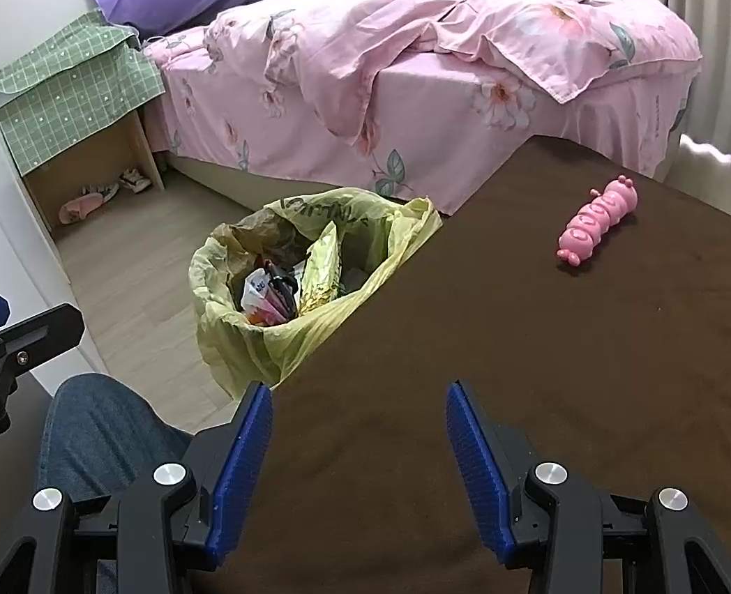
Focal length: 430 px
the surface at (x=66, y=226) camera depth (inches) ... 65.9
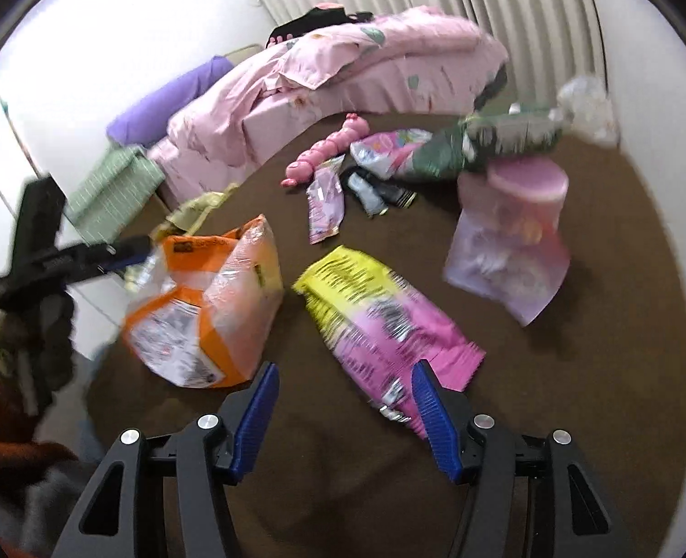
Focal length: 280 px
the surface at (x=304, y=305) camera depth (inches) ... 7.7
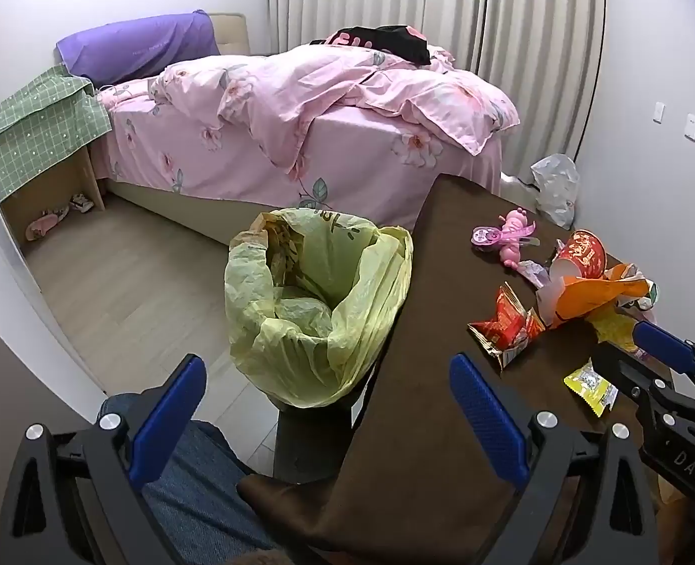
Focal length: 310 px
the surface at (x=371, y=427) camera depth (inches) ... 8.6
